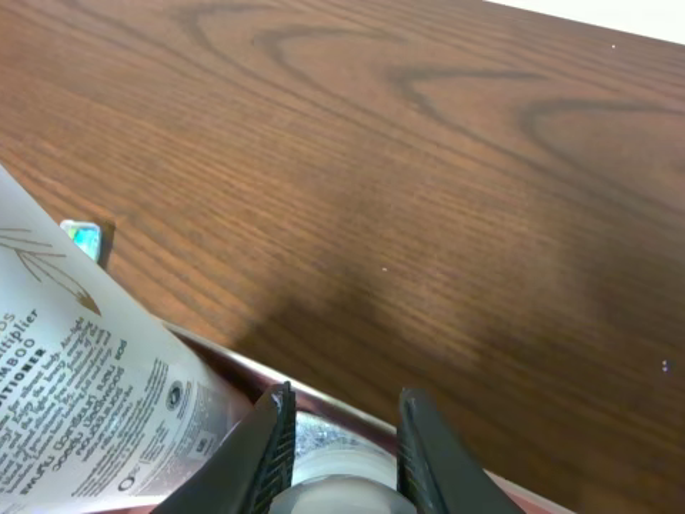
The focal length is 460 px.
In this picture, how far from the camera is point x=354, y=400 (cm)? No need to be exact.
23 cm.
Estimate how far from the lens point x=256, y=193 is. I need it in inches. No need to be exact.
12 in.
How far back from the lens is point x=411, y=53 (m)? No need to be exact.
0.34 m.
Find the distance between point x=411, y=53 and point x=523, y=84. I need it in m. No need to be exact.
0.08 m.
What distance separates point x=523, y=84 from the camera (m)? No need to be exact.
0.31 m.
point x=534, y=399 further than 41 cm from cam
No.
